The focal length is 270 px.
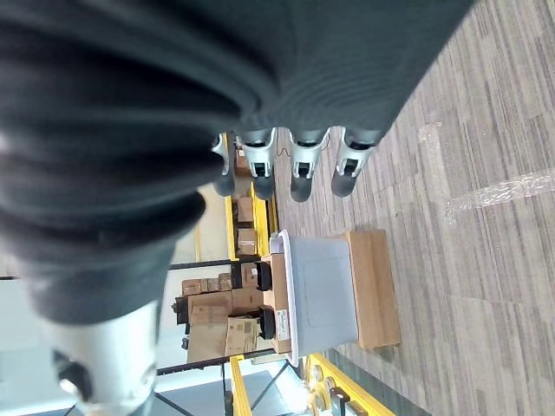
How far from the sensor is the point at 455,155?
2.621ft

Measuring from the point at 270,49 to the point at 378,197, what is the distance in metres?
1.22

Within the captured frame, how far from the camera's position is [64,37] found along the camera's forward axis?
5.0 centimetres

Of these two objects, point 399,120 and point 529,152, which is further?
point 399,120

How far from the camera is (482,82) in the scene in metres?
0.70

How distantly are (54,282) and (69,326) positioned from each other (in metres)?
0.02

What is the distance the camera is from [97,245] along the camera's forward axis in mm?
69

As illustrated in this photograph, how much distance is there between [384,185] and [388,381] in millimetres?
855

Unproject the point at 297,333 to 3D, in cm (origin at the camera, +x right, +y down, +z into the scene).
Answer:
(12.6, 42.4, 102.0)

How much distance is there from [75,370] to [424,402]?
4.106ft

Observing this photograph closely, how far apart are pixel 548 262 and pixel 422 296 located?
422mm

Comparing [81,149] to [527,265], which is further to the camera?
[527,265]

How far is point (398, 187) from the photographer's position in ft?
3.46

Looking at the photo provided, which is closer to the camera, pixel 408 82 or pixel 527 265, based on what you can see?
pixel 408 82

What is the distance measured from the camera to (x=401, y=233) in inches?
41.16

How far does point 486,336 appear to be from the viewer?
0.73m

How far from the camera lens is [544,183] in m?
0.58

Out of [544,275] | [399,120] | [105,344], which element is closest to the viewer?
[105,344]

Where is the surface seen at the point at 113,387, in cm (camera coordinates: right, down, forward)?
(-5.5, 6.1, 9.9)

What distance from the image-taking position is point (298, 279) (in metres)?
1.06

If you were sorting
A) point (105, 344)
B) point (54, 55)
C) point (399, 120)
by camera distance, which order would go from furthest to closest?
point (399, 120), point (105, 344), point (54, 55)

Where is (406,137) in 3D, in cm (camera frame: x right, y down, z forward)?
(52.1, -30.3, 99.3)

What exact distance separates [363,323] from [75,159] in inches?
46.97
